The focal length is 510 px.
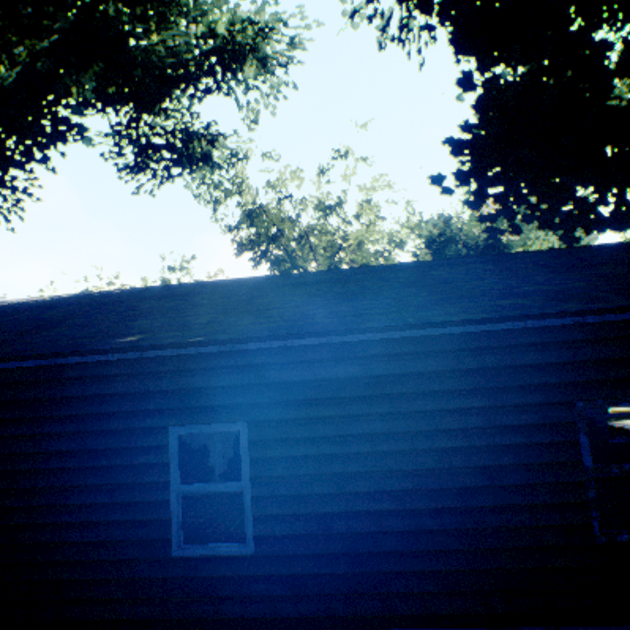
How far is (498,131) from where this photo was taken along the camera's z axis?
35.9ft

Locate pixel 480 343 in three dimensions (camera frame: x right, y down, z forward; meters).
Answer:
(2.04, 0.36, 6.45)

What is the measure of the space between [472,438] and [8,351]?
5614mm

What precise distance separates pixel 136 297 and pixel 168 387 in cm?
415

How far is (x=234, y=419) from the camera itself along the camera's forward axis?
6446 mm

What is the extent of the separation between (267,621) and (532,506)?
136 inches

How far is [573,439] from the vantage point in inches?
245

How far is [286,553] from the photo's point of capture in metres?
6.15

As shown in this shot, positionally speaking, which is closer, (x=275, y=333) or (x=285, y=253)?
(x=275, y=333)

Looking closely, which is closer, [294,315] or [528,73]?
[294,315]

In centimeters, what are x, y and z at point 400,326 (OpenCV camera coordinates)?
(85, 12, 521)

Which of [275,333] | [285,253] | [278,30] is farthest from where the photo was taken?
[285,253]

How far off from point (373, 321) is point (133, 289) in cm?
820

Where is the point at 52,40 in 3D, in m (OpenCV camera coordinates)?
(-9.19, -9.61, 17.13)

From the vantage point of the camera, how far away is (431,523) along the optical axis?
6.14m

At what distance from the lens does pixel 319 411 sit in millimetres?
6412

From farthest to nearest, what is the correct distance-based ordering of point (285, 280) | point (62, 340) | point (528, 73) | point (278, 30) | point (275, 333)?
point (278, 30) > point (528, 73) > point (285, 280) > point (62, 340) > point (275, 333)

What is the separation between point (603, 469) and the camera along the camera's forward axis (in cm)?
619

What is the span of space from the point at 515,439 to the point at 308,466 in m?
2.51

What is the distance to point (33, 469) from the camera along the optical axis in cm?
646

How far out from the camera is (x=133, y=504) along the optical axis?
6327mm

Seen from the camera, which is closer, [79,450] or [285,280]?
[79,450]

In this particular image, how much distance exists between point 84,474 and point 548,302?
602 centimetres
